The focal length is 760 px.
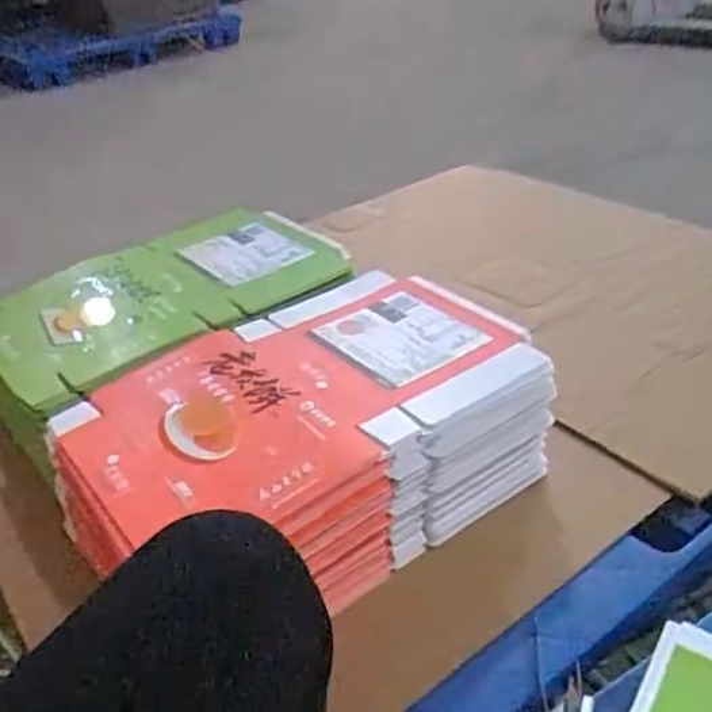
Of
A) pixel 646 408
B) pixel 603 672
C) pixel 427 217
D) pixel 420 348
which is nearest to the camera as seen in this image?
pixel 603 672

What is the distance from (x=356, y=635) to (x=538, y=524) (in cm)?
21.2

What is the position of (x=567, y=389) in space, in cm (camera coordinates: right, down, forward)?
(29.8, 4.7, 106.5)

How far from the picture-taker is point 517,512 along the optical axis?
776 millimetres

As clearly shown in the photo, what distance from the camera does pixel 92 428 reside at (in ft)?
2.501

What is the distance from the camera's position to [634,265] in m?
1.096

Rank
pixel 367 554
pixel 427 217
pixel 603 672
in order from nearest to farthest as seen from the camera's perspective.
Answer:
pixel 603 672 → pixel 367 554 → pixel 427 217

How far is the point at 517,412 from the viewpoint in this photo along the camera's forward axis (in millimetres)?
744

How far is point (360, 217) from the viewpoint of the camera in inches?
59.98

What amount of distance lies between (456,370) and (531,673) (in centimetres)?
29.1

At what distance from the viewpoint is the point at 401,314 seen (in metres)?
0.879

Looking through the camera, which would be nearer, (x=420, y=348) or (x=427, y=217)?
(x=420, y=348)

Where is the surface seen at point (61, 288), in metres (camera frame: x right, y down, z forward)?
(-0.399, -0.091, 1.025)

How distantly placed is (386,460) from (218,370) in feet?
0.759

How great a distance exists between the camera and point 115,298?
39.87 inches

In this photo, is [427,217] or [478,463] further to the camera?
[427,217]

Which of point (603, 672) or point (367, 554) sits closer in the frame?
point (603, 672)

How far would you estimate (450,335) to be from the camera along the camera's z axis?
0.835m

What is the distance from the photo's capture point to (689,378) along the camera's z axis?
1.060 metres

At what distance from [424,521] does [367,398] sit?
0.442ft

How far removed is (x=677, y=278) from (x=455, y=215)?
0.579 metres

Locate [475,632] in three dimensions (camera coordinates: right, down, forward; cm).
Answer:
(11.3, 26.2, 71.5)

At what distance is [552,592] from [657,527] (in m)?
0.133
